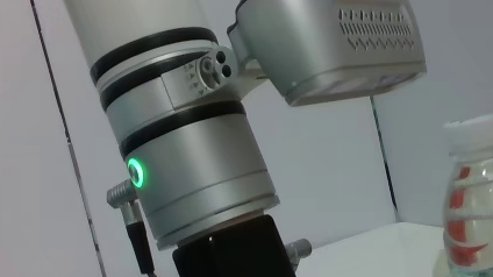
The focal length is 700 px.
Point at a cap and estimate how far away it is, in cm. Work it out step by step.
Location: (477, 133)
Endpoints: (469, 119), (475, 149)
Apparent size = sqrt((475 - 469)^2 + (149 - 119)^2) = 31 px
Actual size: about 1.8 cm
Depth = focal length * actual size / apparent size = 700 * 1.8 / 31 = 40.6 cm
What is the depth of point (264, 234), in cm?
31.8
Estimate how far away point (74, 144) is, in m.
0.852
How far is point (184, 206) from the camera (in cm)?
30.6
